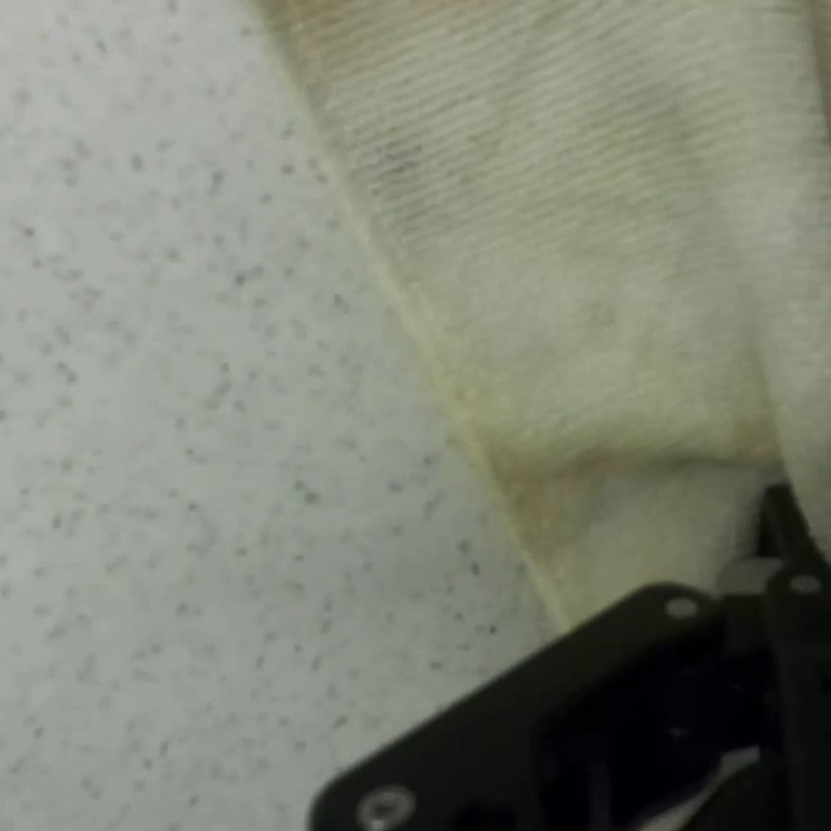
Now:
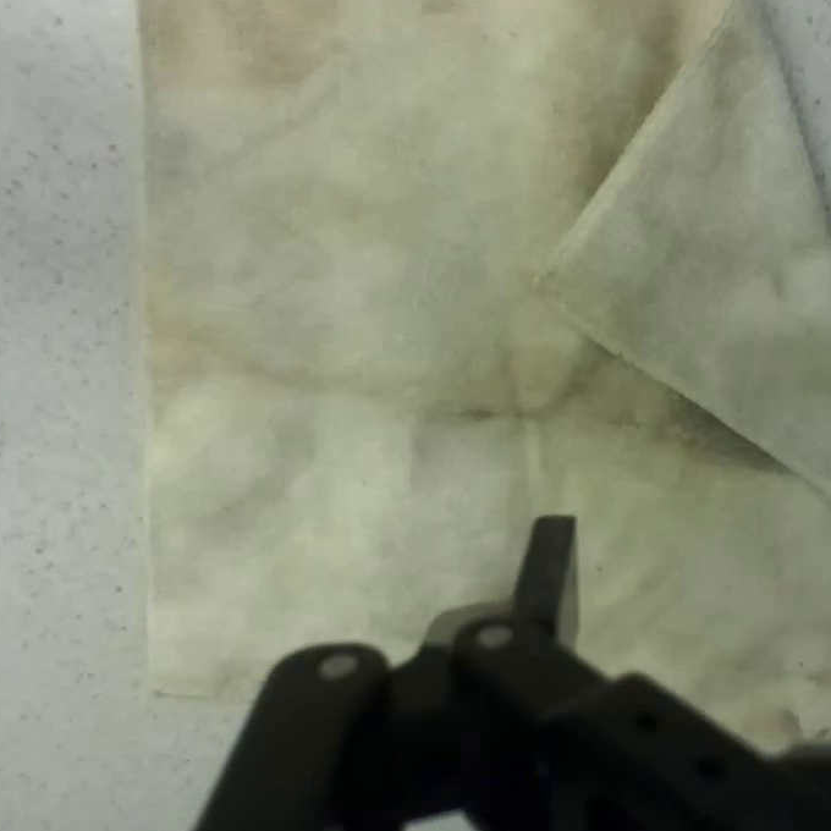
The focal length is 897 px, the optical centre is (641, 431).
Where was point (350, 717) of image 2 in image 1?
on the gripper
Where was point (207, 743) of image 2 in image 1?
out of view
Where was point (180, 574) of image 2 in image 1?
out of view
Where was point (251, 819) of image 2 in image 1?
on the gripper
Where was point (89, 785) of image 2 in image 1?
out of view
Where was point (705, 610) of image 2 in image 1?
out of view
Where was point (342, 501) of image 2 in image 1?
out of view
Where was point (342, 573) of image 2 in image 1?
out of view
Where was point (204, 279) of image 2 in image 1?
out of view
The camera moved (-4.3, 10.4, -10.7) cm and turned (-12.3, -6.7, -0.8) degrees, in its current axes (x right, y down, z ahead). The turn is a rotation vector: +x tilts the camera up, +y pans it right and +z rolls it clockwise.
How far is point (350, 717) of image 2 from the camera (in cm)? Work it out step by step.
In image 1: it moves with the camera, so can't triangulate
Estimated depth ≈ 9.9 cm
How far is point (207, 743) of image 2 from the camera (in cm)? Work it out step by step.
In image 1: out of view, so can't triangulate
Estimated depth ≈ 36.1 cm
